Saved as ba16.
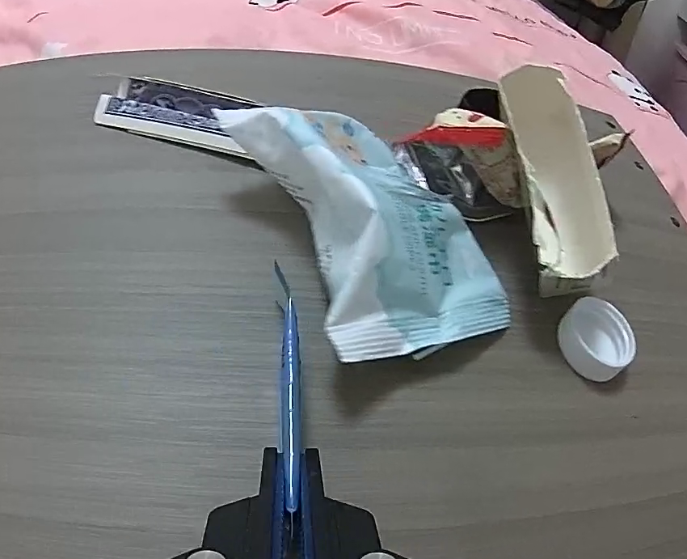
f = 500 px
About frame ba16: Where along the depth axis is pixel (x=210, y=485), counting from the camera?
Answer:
0.119m
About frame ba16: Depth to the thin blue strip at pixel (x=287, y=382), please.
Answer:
0.134m
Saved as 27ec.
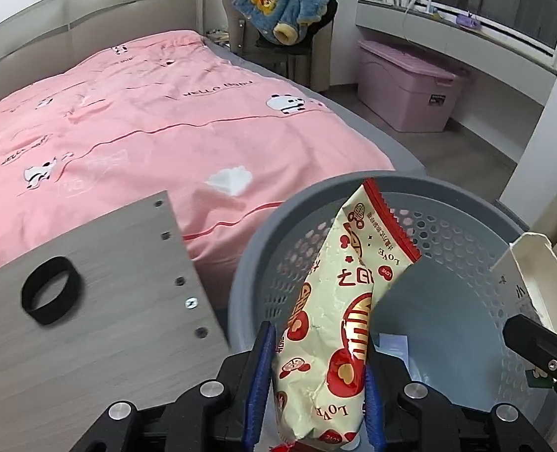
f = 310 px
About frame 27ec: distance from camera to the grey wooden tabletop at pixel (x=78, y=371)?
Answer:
0.161m
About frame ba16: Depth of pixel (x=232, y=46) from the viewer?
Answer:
0.417m
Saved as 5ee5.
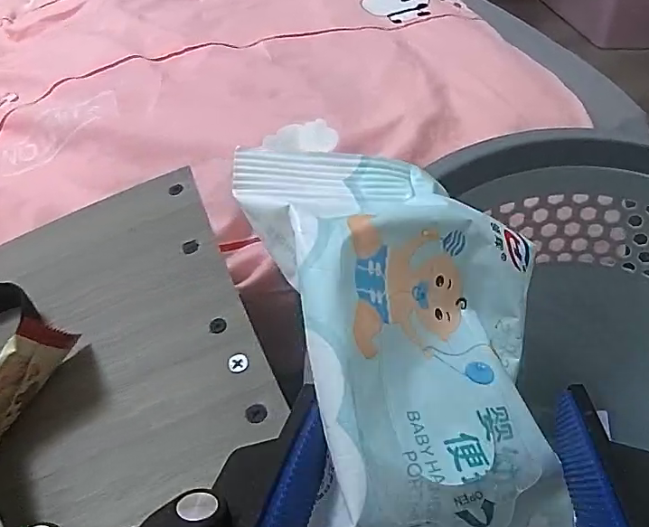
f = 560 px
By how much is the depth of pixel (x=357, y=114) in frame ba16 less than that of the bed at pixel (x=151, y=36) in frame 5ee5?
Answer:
0.288m
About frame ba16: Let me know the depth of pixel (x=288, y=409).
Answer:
0.129m
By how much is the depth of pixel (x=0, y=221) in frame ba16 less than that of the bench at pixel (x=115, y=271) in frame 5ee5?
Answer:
0.101m
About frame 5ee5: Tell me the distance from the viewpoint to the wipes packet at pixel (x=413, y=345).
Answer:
0.102m
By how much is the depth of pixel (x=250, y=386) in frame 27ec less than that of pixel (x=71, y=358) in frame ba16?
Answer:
0.058m
